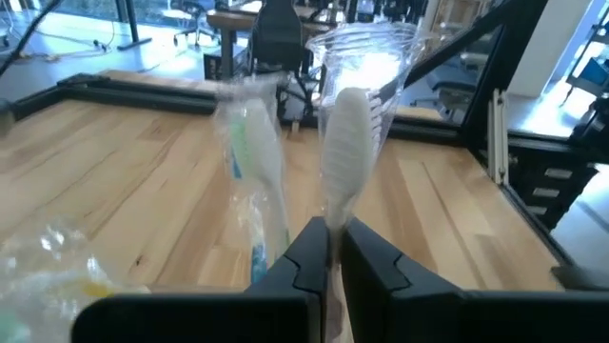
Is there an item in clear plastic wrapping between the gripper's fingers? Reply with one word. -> Yes
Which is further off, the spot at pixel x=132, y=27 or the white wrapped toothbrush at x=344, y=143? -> The spot at pixel x=132, y=27 is the farther one.
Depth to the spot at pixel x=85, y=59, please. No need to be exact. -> 3303 millimetres or so.
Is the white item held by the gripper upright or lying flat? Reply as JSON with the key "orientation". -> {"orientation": "upright"}
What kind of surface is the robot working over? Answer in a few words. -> A light wooden tabletop
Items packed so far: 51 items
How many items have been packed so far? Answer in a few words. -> 51 items
